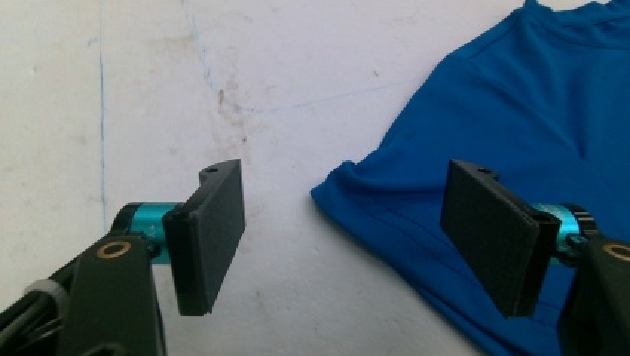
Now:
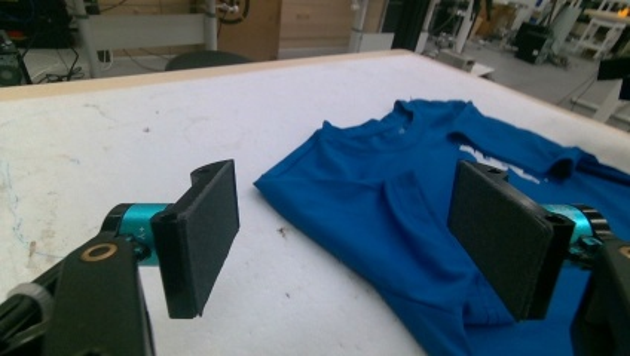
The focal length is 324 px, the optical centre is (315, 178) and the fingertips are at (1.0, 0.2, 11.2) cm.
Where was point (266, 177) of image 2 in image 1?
[452, 58]
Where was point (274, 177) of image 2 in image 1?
[462, 59]
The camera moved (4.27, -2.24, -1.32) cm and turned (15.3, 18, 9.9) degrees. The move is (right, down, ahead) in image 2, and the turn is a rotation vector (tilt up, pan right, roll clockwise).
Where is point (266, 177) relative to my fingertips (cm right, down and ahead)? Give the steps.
In image 1: (452, 58)
Lens distortion: small
Without the rotation = (452, 58) rotated by (-15.3, -18, -9.9) degrees = (326, 144)
Shift in x = 326 - 266 = 60 px
Pixels from centre = 326 - 315 = 11 px
Depth = (focal length * move right - pixels from centre * move ahead) / shift = (324 * 4.27 - 11 * (-1.32)) / 60 = (1383.48 - (-14.52)) / 60 = 1398 / 60 = 23.3 cm
Right of the camera = (x - centre x) * depth / focal length = (266 - 315) * 23.3 / 324 = -3.5 cm
Down from the camera = (y - centre y) * depth / focal length = (177 - 178) * 23.3 / 324 = -0.1 cm
From the fingertips = (right, down, depth) - fingertips = (-3.5, -0.1, 23.3) - (1.0, 0.2, 11.2) = (-4.5, -0.3, 12.1) cm
Between the fingers? no
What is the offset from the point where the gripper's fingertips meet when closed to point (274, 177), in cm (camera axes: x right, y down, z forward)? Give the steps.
In image 1: (462, 59)
Lens distortion: small
Without the rotation = (462, 59) rotated by (-15.3, -18, -9.9) degrees = (334, 144)
Shift in x = 334 - 274 = 60 px
Pixels from centre = 334 - 315 = 19 px
Depth = (focal length * move right - pixels from centre * move ahead) / shift = (324 * 4.27 - 19 * (-1.32)) / 60 = (1383.48 - (-25.08)) / 60 = 1408.56 / 60 = 23.5 cm
Right of the camera = (x - centre x) * depth / focal length = (274 - 315) * 23.5 / 324 = -3.0 cm
Down from the camera = (y - centre y) * depth / focal length = (177 - 178) * 23.5 / 324 = -0.1 cm
From the fingertips = (right, down, depth) - fingertips = (-3.0, -0.1, 23.5) - (1.0, 0.2, 11.2) = (-4.0, -0.3, 12.3) cm
Between the fingers? no
